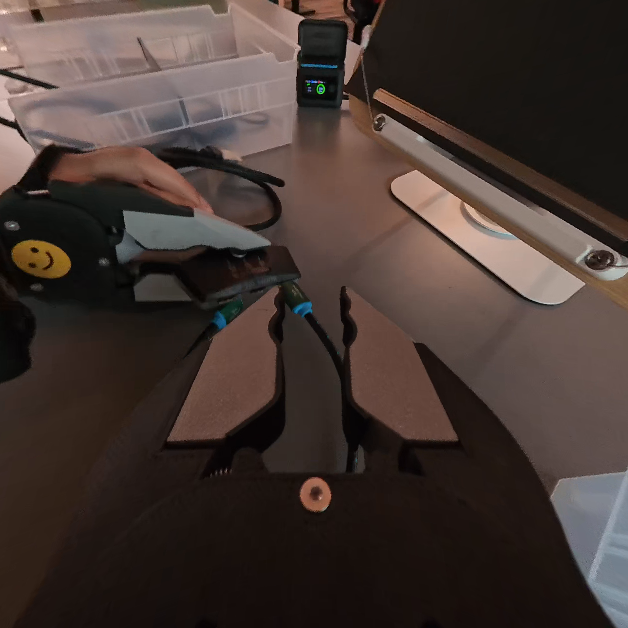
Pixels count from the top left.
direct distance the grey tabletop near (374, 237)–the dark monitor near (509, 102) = 5.6 in.
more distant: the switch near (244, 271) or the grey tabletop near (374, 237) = The grey tabletop.
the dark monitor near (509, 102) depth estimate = 6.9 in.
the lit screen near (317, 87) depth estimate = 16.5 in.
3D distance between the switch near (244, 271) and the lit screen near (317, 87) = 15.6 in.
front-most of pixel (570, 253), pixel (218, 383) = Pixel (218, 383).
